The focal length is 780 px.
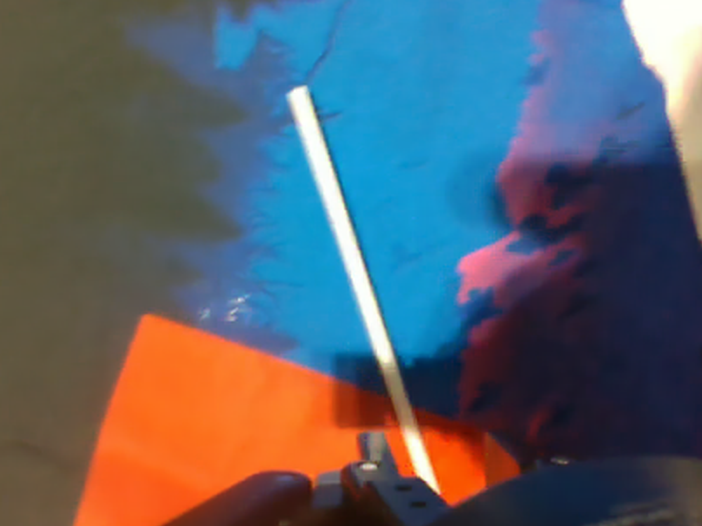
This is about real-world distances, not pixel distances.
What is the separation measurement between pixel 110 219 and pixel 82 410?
0.077 metres

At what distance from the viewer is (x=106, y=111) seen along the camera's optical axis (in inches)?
12.03

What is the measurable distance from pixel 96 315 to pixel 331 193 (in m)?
0.105

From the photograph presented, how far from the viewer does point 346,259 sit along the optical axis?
0.309 m

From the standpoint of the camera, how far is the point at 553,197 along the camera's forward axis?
12.20 inches

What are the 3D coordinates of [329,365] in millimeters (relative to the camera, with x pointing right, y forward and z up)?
(-9, 310, -41)

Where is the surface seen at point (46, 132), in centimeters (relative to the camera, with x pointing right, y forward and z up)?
(-12.0, 30.5, 5.1)

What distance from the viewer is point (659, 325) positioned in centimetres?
31.2

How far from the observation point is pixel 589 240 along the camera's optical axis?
311 mm

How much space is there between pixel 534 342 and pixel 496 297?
0.023m

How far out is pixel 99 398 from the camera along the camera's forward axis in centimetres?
30.8

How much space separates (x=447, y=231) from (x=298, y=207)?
0.194 ft

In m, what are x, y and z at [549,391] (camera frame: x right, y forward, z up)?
(0.077, 0.311, -0.050)

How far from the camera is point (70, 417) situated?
307mm

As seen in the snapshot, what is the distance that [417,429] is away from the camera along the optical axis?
1.019 feet

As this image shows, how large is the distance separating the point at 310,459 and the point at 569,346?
11.0 centimetres

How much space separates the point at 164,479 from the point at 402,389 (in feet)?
0.332

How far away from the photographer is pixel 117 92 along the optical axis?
30.5 centimetres
